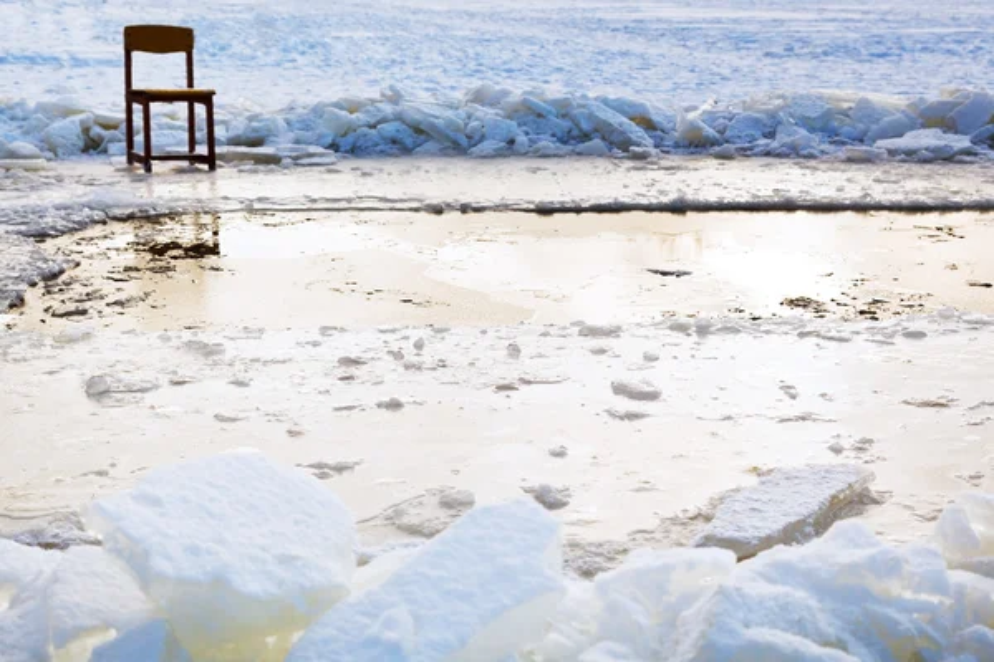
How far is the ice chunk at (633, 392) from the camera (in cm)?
293.4
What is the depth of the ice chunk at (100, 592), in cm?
154.2
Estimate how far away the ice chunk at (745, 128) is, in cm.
909.4
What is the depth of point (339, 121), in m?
8.570
